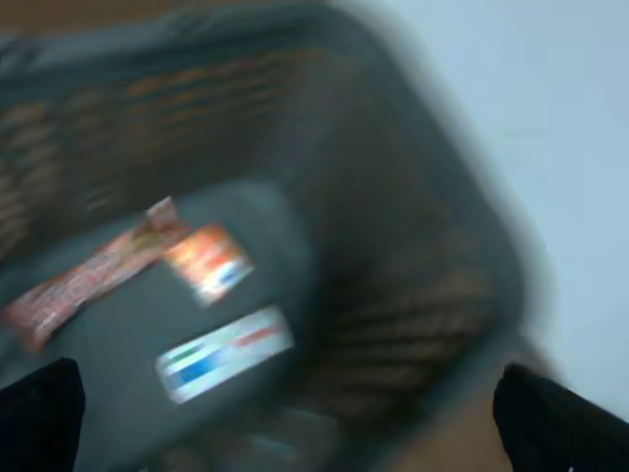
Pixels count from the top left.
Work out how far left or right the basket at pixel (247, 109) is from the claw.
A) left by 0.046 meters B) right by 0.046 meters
A
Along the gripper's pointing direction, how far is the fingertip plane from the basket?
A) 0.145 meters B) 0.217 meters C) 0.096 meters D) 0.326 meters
D
